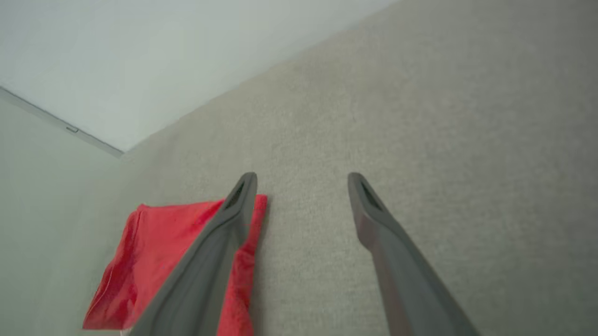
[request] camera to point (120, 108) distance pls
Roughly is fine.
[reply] 0.80 m, roughly.
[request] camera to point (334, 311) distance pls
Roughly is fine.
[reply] 0.17 m, roughly.
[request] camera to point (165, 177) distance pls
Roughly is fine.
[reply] 0.40 m, roughly.
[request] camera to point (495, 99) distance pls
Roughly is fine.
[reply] 0.19 m, roughly.
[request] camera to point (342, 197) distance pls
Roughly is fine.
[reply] 0.21 m, roughly.
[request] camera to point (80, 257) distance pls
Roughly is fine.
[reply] 0.42 m, roughly.
